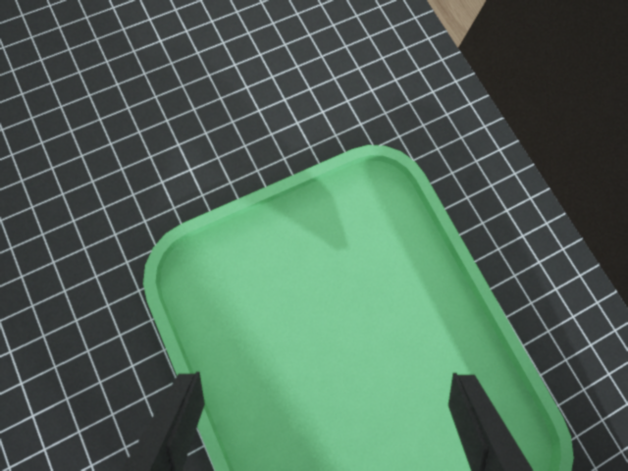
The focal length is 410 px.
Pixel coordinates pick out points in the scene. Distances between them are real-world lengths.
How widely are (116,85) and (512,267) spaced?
0.250 m

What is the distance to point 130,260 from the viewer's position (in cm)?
22.0

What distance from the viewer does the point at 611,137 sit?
596mm

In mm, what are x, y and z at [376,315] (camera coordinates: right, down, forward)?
(33, 42, 217)

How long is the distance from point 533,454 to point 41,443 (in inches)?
9.43

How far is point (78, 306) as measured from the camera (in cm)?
21.3

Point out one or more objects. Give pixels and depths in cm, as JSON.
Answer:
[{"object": "tray", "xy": [341, 326], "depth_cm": 21.5}]

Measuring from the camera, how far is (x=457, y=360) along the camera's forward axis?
0.702ft

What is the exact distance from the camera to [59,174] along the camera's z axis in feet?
0.748

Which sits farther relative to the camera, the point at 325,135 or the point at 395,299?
the point at 325,135

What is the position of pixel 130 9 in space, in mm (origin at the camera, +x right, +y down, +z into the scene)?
(-113, -139, 254)

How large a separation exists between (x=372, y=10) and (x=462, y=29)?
125.9cm

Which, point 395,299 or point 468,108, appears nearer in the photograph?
point 395,299

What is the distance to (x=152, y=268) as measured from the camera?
0.209 meters

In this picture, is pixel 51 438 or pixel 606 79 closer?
pixel 51 438

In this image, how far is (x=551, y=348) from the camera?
221 millimetres

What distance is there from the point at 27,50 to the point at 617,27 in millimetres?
636

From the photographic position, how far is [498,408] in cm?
21.0
